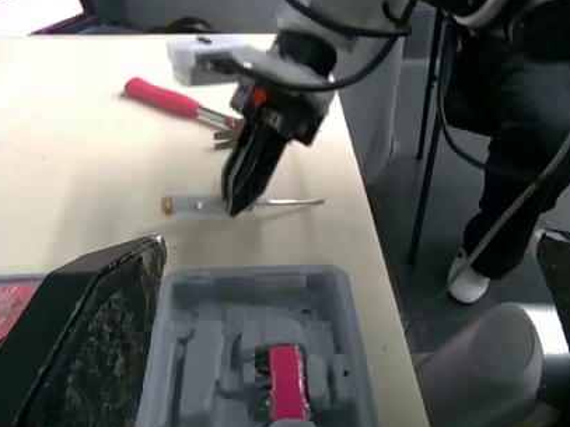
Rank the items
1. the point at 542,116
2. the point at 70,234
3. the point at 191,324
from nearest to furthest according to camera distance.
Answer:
1. the point at 191,324
2. the point at 70,234
3. the point at 542,116

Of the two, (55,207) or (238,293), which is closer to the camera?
(238,293)

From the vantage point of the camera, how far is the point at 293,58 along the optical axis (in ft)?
1.201

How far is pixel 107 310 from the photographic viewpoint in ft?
0.251

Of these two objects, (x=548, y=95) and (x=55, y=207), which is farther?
(x=548, y=95)

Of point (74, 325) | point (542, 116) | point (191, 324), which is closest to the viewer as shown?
point (74, 325)

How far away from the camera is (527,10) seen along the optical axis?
33.2 centimetres

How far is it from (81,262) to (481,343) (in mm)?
390

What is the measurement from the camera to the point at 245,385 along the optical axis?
288 mm

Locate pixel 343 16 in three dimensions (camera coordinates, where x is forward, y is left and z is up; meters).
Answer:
(0.353, -0.039, 0.128)

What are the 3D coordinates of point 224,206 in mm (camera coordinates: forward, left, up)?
(430, 46, 6)

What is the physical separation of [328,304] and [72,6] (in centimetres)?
94.3

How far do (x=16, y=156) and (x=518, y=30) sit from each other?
434 mm

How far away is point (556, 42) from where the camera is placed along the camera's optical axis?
0.339m

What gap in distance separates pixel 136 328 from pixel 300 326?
9.23 inches

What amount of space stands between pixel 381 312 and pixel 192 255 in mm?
137

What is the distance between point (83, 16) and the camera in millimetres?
1063

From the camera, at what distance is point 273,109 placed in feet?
1.200

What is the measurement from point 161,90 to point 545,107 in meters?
0.616

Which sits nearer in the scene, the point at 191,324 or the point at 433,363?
the point at 191,324

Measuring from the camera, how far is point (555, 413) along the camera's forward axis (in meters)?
0.372

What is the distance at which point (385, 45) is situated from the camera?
0.372 metres

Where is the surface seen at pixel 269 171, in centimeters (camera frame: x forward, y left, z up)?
(39.8, 1.0, 3.0)
